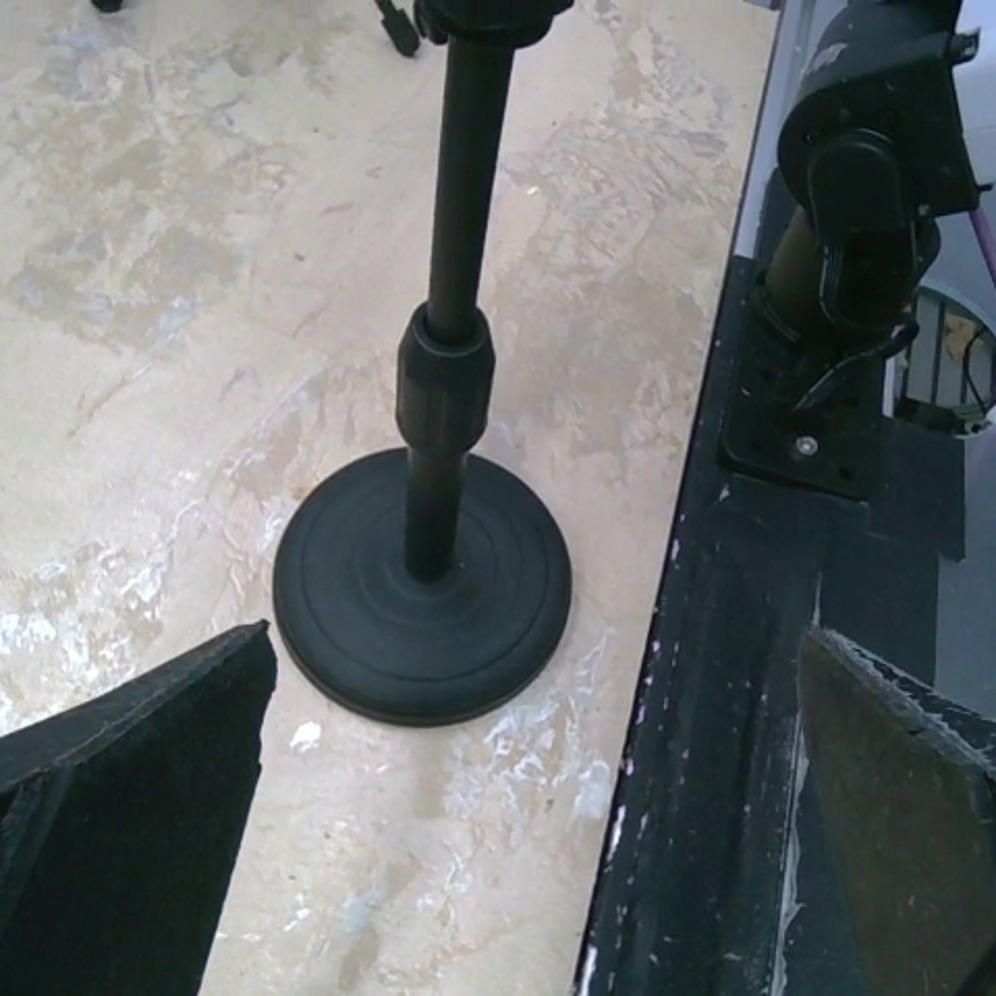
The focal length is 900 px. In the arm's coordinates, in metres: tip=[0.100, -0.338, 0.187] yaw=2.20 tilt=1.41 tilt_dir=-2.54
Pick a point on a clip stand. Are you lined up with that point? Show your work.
Clip stand: pixel (424, 550)
Spot straight below the gripper: (478, 857)
Error right in the image ≈ -0.026 m
Error up in the image ≈ 0.090 m
Image right, in the arm's axes = (cos(yaw), sin(yaw)) = (cos(2.20), sin(2.20)) = (-0.589, 0.808)
Image up, in the arm's axes = (-sin(yaw), cos(yaw)) = (-0.808, -0.589)
Move = error right * image right + error up * image up = -0.026 * (-0.589, 0.808) + 0.090 * (-0.808, -0.589) = (-0.057, -0.074) m
New position = tip + move = (0.100, -0.338) + (-0.057, -0.074) = (0.043, -0.412) m
Distance to move = sqrt((-0.057)^2 + (-0.074)^2) = 0.093 m
Lined up (within 0.02 m)? 0.093 >= 0.02, so no
